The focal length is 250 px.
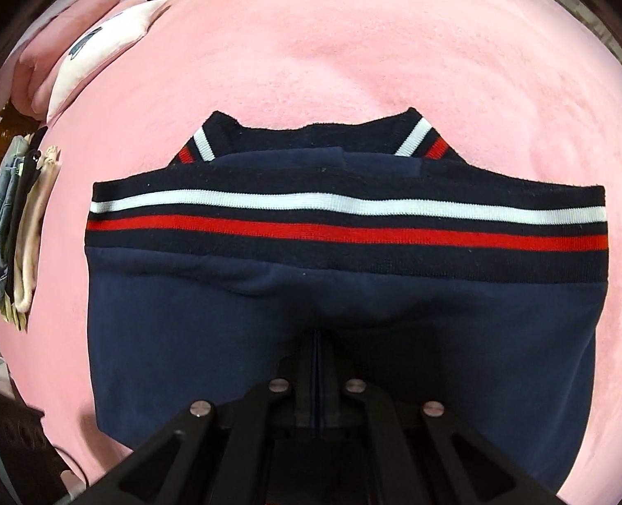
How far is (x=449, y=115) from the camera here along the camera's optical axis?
0.114m

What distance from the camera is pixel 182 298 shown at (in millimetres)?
121

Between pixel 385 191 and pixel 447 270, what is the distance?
46 mm

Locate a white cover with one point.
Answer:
(82, 48)

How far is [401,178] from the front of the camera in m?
0.111

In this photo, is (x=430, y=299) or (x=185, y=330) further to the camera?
(x=185, y=330)

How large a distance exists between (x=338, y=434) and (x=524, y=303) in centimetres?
10.3

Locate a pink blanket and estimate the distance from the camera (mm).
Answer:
(357,61), 135 mm

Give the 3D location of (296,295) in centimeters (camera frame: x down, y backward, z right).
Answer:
(1.9, -10.9, -0.6)

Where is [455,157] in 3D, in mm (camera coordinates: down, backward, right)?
(-51, -110, 75)

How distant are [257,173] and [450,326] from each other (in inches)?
4.58

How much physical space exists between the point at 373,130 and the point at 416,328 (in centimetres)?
10.2

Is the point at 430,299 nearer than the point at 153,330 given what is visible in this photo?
Yes

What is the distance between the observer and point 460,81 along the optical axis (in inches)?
4.58

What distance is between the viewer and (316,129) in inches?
5.00

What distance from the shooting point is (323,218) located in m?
0.110

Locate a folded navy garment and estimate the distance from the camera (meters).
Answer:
(341, 307), 0.105 meters

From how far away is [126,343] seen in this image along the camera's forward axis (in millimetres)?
120

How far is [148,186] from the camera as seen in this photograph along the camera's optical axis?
0.128 m

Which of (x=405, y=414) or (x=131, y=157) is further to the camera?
(x=131, y=157)
